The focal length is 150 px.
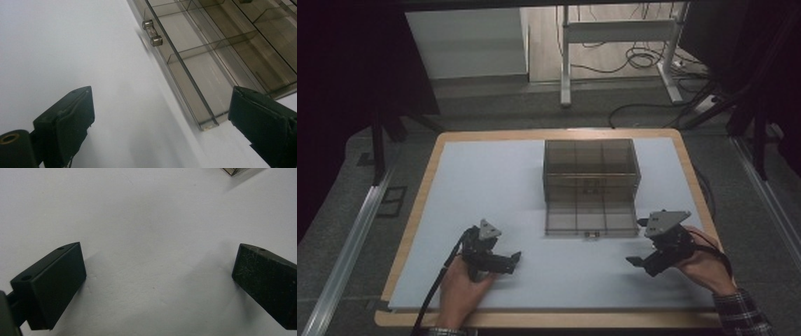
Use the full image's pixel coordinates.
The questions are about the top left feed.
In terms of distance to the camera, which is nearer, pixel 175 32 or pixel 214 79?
pixel 214 79

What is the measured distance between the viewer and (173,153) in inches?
5.43

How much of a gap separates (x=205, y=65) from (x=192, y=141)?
8.9 cm

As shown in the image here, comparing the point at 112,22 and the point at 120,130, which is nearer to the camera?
the point at 120,130

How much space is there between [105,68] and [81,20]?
73 millimetres

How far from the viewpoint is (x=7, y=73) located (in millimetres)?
146

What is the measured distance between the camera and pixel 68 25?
17.9 centimetres

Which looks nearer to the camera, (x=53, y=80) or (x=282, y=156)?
(x=282, y=156)

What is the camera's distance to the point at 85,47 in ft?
0.558

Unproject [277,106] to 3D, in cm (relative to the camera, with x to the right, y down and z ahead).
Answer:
(5.8, 1.0, 6.8)

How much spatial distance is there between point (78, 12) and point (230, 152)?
23.0 cm

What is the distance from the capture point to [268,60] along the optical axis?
0.194 metres

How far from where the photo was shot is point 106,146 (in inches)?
5.23

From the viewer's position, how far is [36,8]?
0.595 feet

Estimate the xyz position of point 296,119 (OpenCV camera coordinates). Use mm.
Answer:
(58, 14, 60)

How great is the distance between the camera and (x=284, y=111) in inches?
2.51

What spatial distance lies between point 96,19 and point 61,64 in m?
0.073
